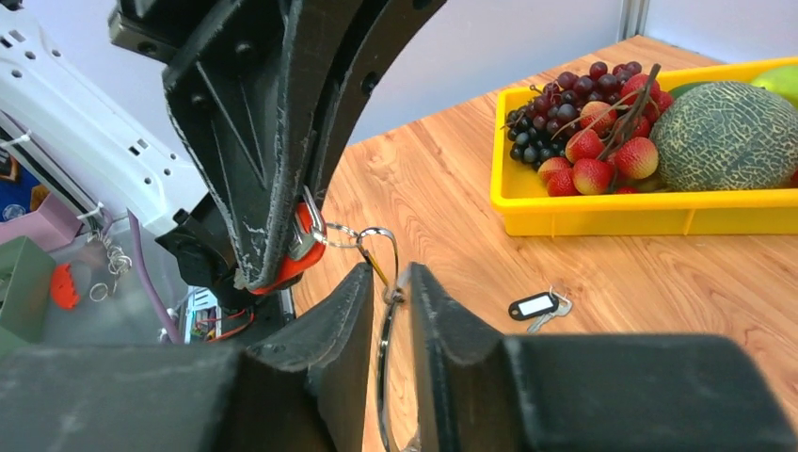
To give the red-tagged key at [306, 251] more sideways clearance from the black-tagged key at [538, 305], which way should the red-tagged key at [306, 251] be slid in the image, left or right?
Options: left | right
Answer: left
Which vertical line of a 3x3 composition grid lies closer to the black-tagged key at [538, 305]: left or right?
Options: left | right
Answer: right
Is a leftward sweep from the image centre the one that risks meeting the yellow fruit tray at [752, 211]?
Options: no | yes
Answer: no
If the picture stays fixed, which way must the frame move to put the yellow fruit tray at [752, 211] in the centre, right or left?
Options: left | right
Answer: right
